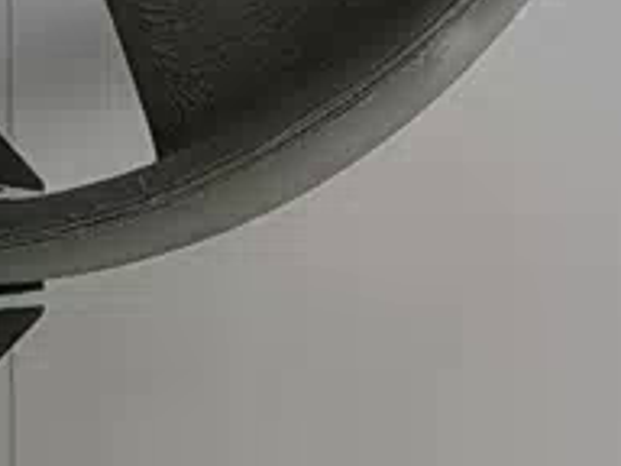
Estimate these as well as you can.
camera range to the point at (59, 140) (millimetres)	380
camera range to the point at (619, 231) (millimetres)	377
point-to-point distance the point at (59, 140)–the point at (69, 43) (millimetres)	56
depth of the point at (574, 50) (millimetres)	393
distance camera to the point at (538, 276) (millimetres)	372
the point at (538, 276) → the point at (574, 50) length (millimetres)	131
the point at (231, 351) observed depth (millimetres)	362
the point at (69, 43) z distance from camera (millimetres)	389
